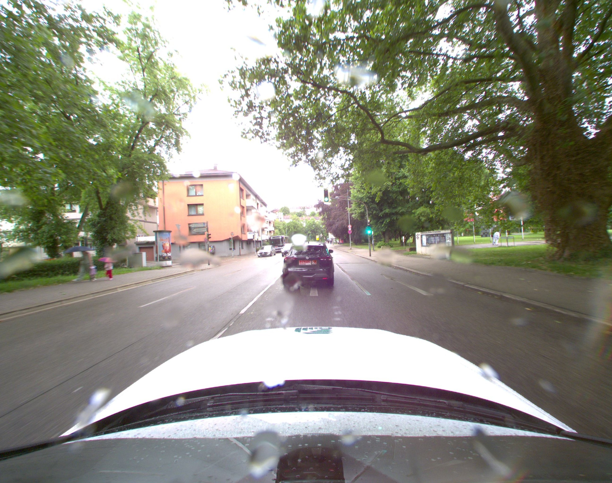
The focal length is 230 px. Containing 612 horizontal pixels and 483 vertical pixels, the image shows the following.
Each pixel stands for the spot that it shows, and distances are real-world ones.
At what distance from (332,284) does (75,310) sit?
7.51 metres

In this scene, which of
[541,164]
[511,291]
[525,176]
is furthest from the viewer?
[525,176]

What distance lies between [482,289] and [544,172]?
16.8 ft

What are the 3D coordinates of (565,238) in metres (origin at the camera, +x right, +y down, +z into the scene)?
(9.86, -0.06, 8.84)

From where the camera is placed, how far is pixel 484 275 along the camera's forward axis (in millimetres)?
8292

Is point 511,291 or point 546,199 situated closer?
point 511,291

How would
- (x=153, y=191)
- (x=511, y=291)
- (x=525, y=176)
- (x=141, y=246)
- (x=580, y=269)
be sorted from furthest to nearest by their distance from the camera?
(x=141, y=246) → (x=153, y=191) → (x=525, y=176) → (x=580, y=269) → (x=511, y=291)

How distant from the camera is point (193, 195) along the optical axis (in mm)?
32962

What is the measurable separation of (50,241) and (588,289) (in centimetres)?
2838

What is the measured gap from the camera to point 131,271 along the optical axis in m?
14.7

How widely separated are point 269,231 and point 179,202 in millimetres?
36884

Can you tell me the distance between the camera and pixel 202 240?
32941 mm

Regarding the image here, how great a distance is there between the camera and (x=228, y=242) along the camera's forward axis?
3353cm

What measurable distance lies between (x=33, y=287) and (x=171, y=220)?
25.2 metres

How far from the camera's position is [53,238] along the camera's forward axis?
17.2 meters

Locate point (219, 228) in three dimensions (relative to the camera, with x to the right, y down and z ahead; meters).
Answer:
(-13.07, -1.69, 33.00)

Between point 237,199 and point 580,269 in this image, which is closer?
point 580,269

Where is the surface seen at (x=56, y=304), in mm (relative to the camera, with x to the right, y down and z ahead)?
(-7886, 1971, 7126)

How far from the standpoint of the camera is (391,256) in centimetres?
2012

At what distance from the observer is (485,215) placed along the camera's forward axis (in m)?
17.0

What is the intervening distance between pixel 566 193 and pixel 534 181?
3.73ft

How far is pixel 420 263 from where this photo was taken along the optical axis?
44.3 feet
